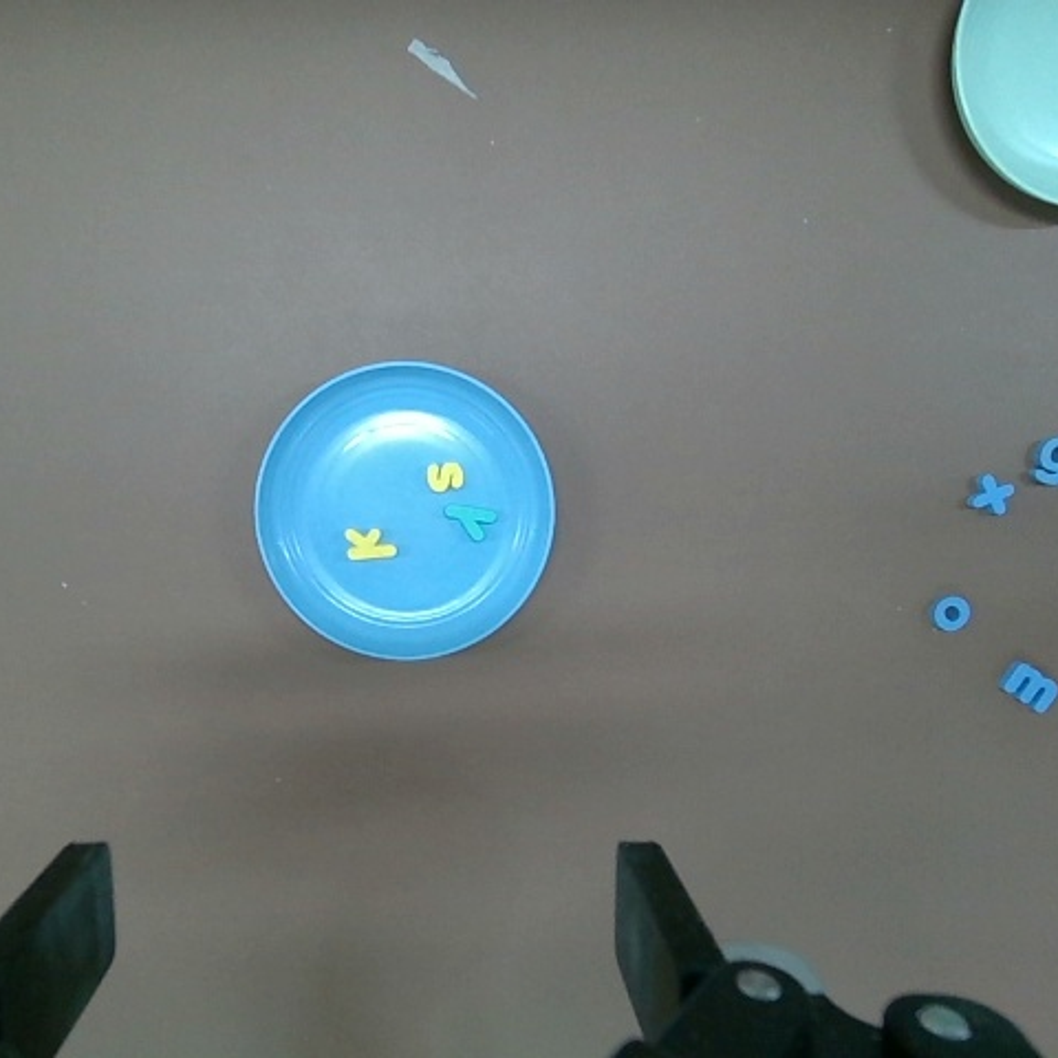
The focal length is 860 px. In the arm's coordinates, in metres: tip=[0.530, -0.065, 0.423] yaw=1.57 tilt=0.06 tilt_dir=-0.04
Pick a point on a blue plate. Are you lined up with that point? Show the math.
Blue plate: at (406, 505)
Where the gripper would land: (408, 540)
Offset right in the picture ~ 0.000 m
Offset up in the picture ~ 0.023 m
Picture right, in the arm's axes = (cos(yaw), sin(yaw)) = (cos(1.57), sin(1.57)) = (0.001, 1.000)
Picture up, in the arm's axes = (-sin(yaw), cos(yaw)) = (-1.000, 0.001)
Move = offset right * picture right + offset up * picture up = 0.000 * (0.001, 1.000) + 0.023 * (-1.000, 0.001) = (-0.023, 0.000) m
Goal = tip + move = (0.530, -0.065) + (-0.023, 0.000) = (0.507, -0.065) m
Length of the move = sqrt((-0.023)**2 + 0.000**2) = 0.023 m
Lined up (within 0.02 m)? 0.023 >= 0.02, so no
